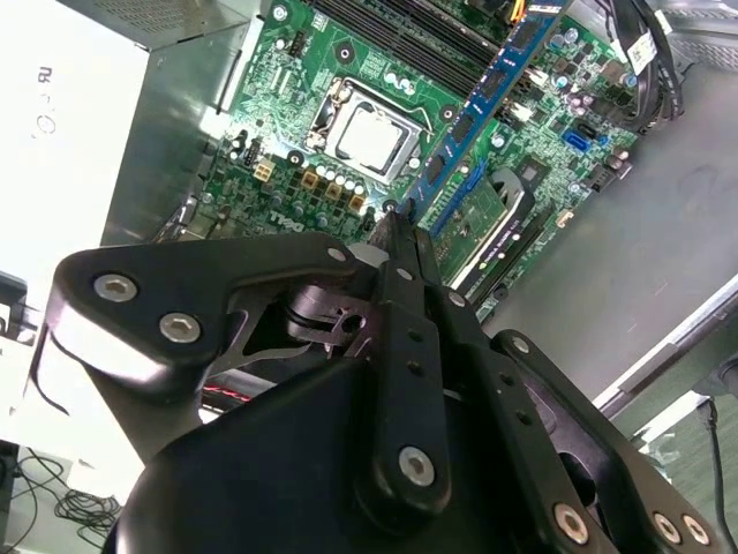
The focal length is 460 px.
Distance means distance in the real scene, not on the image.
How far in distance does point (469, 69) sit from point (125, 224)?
21.5 cm

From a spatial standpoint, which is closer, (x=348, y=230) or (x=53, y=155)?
(x=53, y=155)

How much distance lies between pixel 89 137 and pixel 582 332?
0.272 metres

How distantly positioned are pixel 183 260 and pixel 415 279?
0.202 feet

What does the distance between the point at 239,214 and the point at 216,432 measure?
289 millimetres

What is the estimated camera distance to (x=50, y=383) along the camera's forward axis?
76 millimetres

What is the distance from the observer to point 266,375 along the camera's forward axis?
0.228 m

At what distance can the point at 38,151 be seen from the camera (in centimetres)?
16.5

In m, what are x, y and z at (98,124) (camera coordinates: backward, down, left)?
(-0.160, -0.053, 0.095)

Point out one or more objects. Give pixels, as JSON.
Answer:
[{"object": "ram", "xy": [484, 97]}]

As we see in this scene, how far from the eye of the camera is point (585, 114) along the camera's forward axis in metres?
0.291

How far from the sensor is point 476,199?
0.293 meters

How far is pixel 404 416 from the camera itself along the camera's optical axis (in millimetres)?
72

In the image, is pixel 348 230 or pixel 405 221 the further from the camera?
pixel 348 230

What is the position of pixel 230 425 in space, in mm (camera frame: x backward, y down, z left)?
(-65, 22, 20)

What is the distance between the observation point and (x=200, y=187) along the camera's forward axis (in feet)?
1.069

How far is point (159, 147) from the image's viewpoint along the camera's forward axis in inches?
8.25

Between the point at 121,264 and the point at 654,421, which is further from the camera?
the point at 654,421
